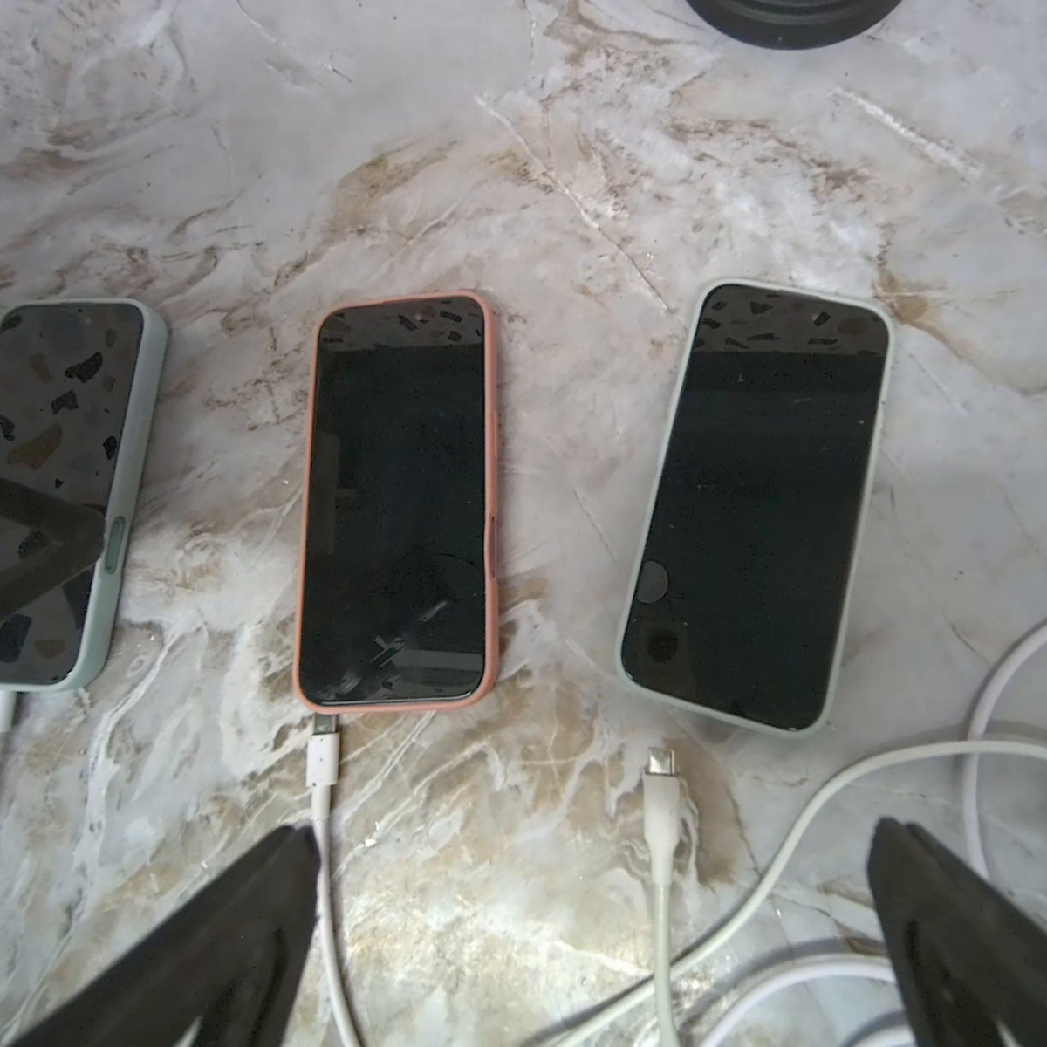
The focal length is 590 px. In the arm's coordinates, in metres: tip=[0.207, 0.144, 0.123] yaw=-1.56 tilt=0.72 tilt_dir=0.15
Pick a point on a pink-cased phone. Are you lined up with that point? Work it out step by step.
Pink-cased phone: at (494, 656)
Spot straight below the gripper: (643, 763)
Offset right in the image: about -0.052 m
Offset up in the image: about 0.033 m
Image right, in the arm's axes = (cos(yaw), sin(yaw)) = (cos(-1.56), sin(-1.56)) = (0.011, -1.000)
Image up, in the arm's axes = (-sin(yaw), cos(yaw)) = (1.000, 0.011)
Move = offset right * image right + offset up * image up = -0.052 * (0.011, -1.000) + 0.033 * (1.000, 0.011) = (0.032, 0.052) m
New position = tip + move = (0.207, 0.144) + (0.032, 0.052) = (0.239, 0.196) m
Distance to move = sqrt(0.032^2 + 0.052^2) = 0.061 m
Lined up (within 0.02 m)? 0.061 >= 0.02, so no
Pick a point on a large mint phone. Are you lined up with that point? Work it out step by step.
Large mint phone: at (75, 365)
Spot straight below the gripper: (643, 763)
Offset right in the image: about -0.231 m
Offset up in the image: about 0.141 m
Image right, in the arm's axes = (cos(yaw), sin(yaw)) = (cos(-1.56), sin(-1.56)) = (0.011, -1.000)
Image up, in the arm's axes = (-sin(yaw), cos(yaw)) = (1.000, 0.011)
Move = offset right * image right + offset up * image up = -0.231 * (0.011, -1.000) + 0.141 * (1.000, 0.011) = (0.138, 0.233) m
New position = tip + move = (0.207, 0.144) + (0.138, 0.233) = (0.345, 0.377) m
Distance to move = sqrt(0.138^2 + 0.233^2) = 0.271 m
Lined up (within 0.02 m)? 0.271 >= 0.02, so no
